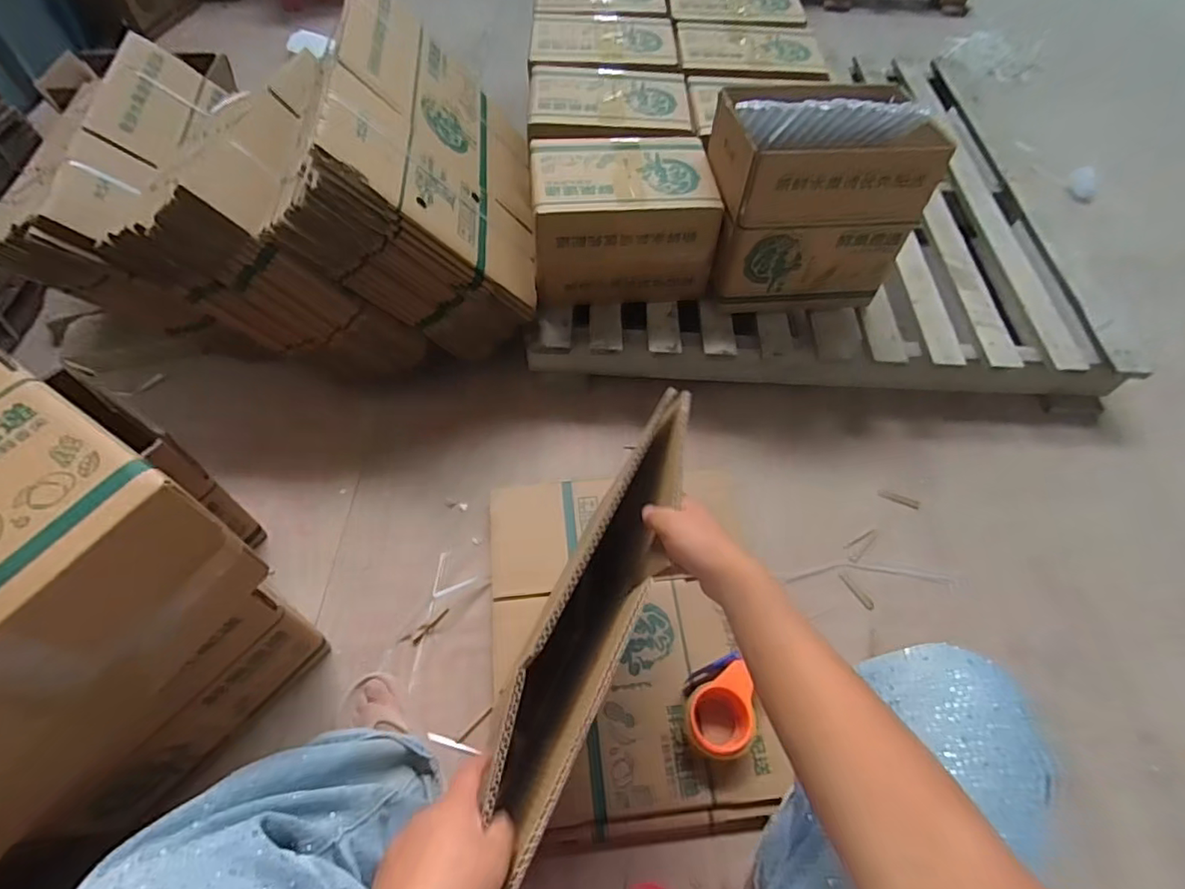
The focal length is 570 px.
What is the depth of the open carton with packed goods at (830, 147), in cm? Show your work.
Endpoints: (707, 154), (953, 154)
True span ≈ 37.6 cm
Span in pixels = 953 − 707 = 246 px
Distance from the camera = focal length × true span / span in pixels = 570 × 37.6 / 246 = 87.1 cm
